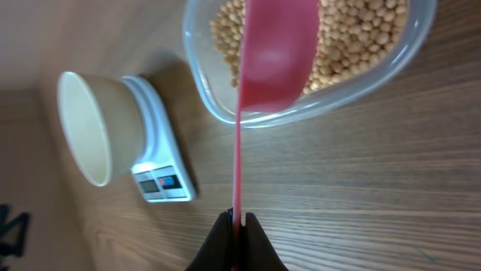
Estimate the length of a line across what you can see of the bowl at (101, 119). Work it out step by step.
Real span ≈ 13.8 cm
Edges: (86, 74), (119, 174)
Span in the image = √((119 - 86)² + (174 - 74)²) = 105 px
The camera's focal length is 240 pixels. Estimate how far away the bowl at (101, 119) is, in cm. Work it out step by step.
Depth = focal length · real span / span in the image = 240 · 13.8 / 105 = 31.5 cm
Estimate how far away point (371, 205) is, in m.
0.212
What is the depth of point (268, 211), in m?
0.292
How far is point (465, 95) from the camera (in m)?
0.157
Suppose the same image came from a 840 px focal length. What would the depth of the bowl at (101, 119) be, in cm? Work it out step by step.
Depth = focal length · real span / span in the image = 840 · 13.8 / 105 = 110.4 cm
